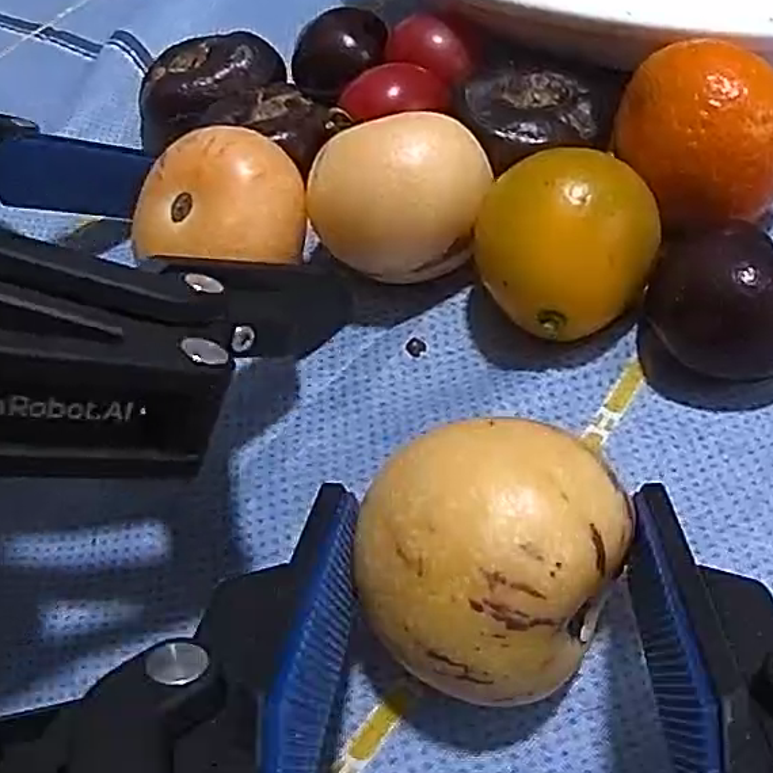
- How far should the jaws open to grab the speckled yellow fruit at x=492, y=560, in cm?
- 3.5cm
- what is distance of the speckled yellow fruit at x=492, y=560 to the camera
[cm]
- 10.1cm
